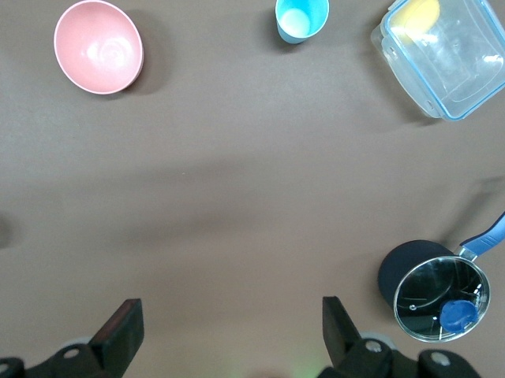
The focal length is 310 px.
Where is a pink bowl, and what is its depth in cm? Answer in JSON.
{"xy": [99, 51], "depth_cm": 50.4}
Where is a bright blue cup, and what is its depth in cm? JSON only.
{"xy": [301, 17], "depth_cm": 50.3}
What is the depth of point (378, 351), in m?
0.100
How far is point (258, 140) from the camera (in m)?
0.553
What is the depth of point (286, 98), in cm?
53.6
